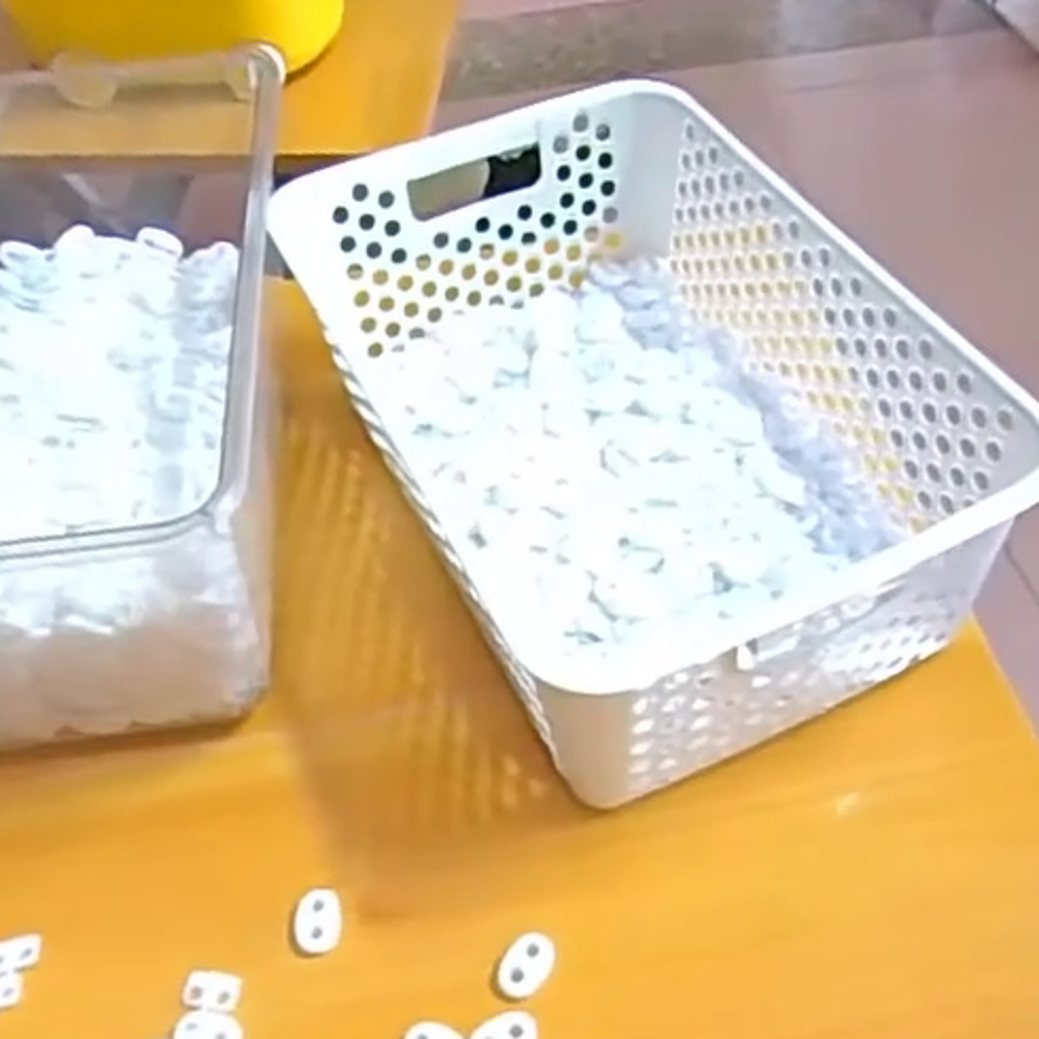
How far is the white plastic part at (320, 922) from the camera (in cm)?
43.2
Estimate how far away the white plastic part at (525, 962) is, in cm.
41.7
